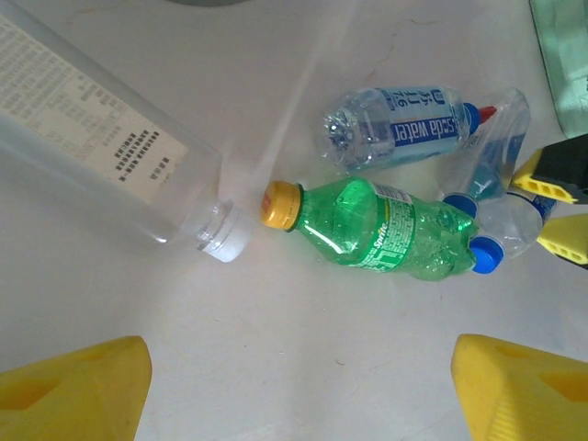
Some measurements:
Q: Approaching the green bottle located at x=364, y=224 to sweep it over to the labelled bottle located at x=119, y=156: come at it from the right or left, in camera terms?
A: right
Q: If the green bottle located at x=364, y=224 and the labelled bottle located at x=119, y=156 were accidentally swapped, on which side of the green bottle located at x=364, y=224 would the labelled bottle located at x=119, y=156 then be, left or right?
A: right
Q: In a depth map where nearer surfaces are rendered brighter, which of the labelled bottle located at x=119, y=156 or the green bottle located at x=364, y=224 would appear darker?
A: the green bottle
